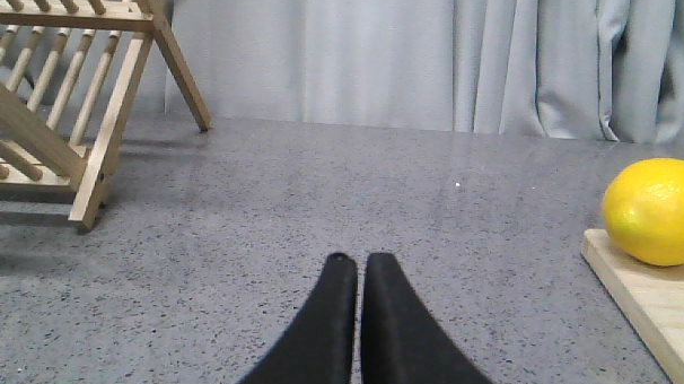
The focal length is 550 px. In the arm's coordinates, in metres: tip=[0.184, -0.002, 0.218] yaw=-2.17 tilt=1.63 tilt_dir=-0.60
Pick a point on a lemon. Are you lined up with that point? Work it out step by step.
Lemon: at (663, 211)
Spot straight below the gripper: below the picture
Error right in the picture ≈ 0.180 m
Error up in the picture ≈ 0.191 m
Picture right, in the arm's axes = (cos(yaw), sin(yaw)) = (cos(-2.17), sin(-2.17)) = (-0.564, -0.826)
Picture up, in the arm's axes = (-sin(yaw), cos(yaw)) = (0.826, -0.564)
Move = error right * picture right + error up * picture up = 0.180 * (-0.564, -0.826) + 0.191 * (0.826, -0.564) = (0.056, -0.256) m
Goal = tip + move = (0.184, -0.002) + (0.056, -0.256) = (0.240, -0.258) m
Distance to move = sqrt(0.056^2 + (-0.256)^2) = 0.262 m
Lined up (within 0.02 m)? 0.262 >= 0.02, so no
